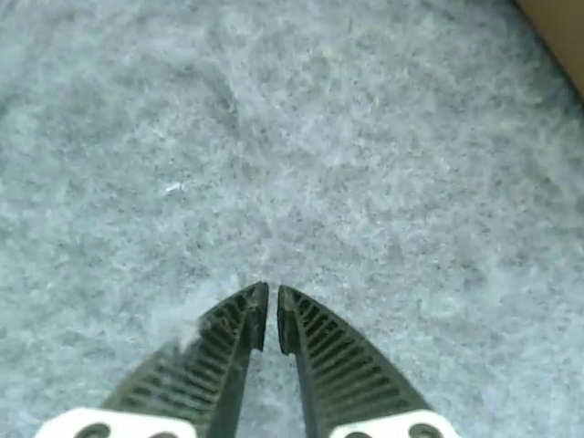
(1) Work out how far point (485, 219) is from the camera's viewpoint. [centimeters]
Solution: I'd estimate 13.7 cm.
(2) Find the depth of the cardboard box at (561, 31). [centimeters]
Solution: I'd estimate 13.4 cm.
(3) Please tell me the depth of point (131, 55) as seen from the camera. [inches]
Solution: 5.9 in.
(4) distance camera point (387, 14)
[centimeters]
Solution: It's roughly 14.9 cm from the lens.
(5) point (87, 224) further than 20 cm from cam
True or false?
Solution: False
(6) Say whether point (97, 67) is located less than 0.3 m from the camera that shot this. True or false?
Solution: True
